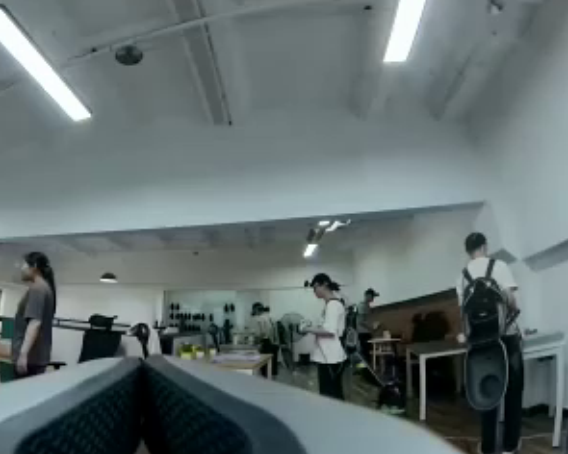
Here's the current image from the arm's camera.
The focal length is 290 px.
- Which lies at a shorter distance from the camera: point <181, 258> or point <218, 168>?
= point <218, 168>
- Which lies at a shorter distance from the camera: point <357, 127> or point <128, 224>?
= point <128, 224>
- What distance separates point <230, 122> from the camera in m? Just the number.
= 3.30
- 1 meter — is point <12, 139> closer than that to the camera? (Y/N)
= N
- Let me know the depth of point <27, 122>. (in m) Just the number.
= 2.65
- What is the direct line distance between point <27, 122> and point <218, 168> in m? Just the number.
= 2.72
